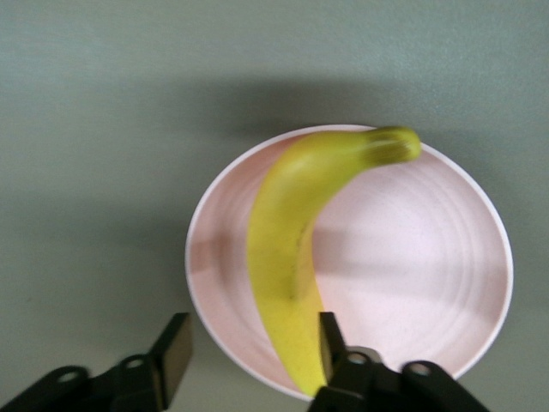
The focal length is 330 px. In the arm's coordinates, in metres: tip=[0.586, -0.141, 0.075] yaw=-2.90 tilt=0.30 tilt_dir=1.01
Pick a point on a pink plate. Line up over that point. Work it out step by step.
Pink plate: pixel (413, 251)
Where the gripper would land: (270, 290)
Error right in the picture ≈ 0.084 m
Error up in the picture ≈ 0.015 m
Picture right, in the arm's axes = (cos(yaw), sin(yaw)) = (cos(-2.90), sin(-2.90)) = (-0.971, -0.239)
Picture up, in the arm's axes = (-sin(yaw), cos(yaw)) = (0.239, -0.971)
Move = error right × picture right + error up × picture up = 0.084 × (-0.971, -0.239) + 0.015 × (0.239, -0.971) = (-0.078, -0.035) m
New position = tip + move = (0.586, -0.141) + (-0.078, -0.035) = (0.508, -0.176) m
Length of the move = √((-0.078)² + (-0.035)²) = 0.085 m
Lined up before moving (within 0.02 m)? 0.085 ≥ 0.02, so no
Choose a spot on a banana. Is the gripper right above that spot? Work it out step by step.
Banana: pixel (319, 163)
Where the gripper would land: (270, 290)
Error right in the picture ≈ 0.026 m
Error up in the picture ≈ 0.076 m
Picture right, in the arm's axes = (cos(yaw), sin(yaw)) = (cos(-2.90), sin(-2.90)) = (-0.971, -0.239)
Picture up, in the arm's axes = (-sin(yaw), cos(yaw)) = (0.239, -0.971)
Move = error right × picture right + error up × picture up = 0.026 × (-0.971, -0.239) + 0.076 × (0.239, -0.971) = (-0.007, -0.080) m
New position = tip + move = (0.586, -0.141) + (-0.007, -0.080) = (0.579, -0.221) m
Length of the move = √((-0.007)² + (-0.080)²) = 0.080 m
Lined up (within 0.02 m)? 0.080 ≥ 0.02, so no
